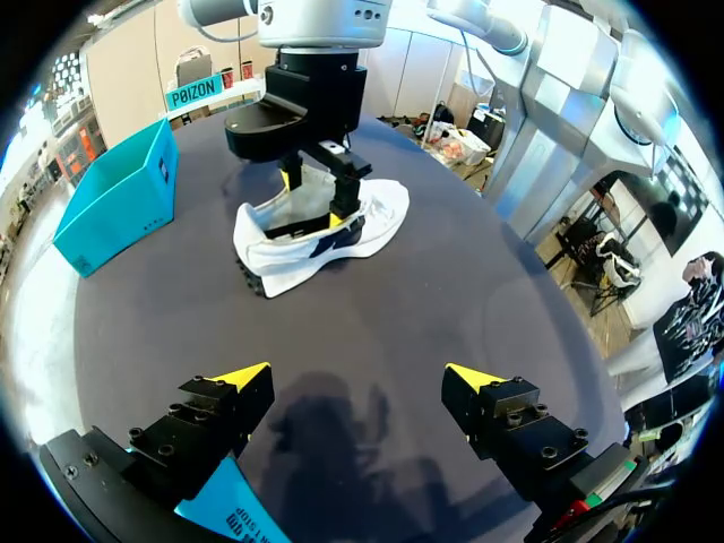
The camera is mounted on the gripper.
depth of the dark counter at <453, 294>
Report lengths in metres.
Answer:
0.347 m
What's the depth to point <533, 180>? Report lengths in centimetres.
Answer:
56.0 cm
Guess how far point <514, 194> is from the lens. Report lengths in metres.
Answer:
0.645 m
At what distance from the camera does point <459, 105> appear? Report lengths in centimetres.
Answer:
220.0 cm
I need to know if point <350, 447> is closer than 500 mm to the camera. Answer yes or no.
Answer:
yes
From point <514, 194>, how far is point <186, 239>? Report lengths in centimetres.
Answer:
90.7 cm
